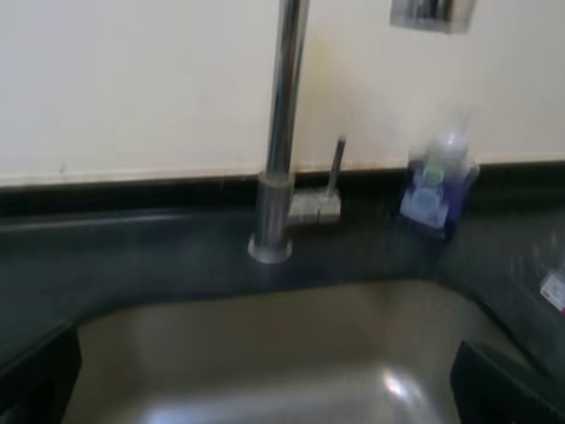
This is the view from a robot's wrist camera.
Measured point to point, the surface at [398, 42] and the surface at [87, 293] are 42.8cm apart.
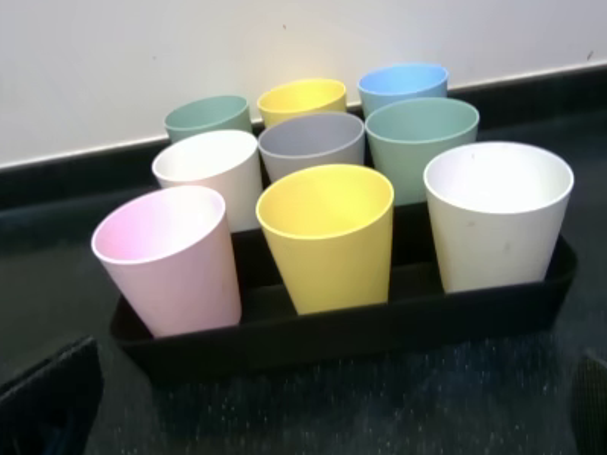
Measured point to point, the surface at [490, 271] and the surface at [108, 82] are 41.2cm apart.
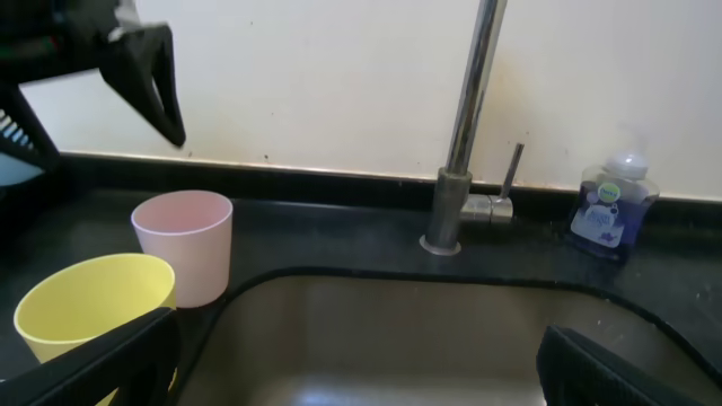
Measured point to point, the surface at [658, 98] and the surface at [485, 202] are 28.4cm apart.
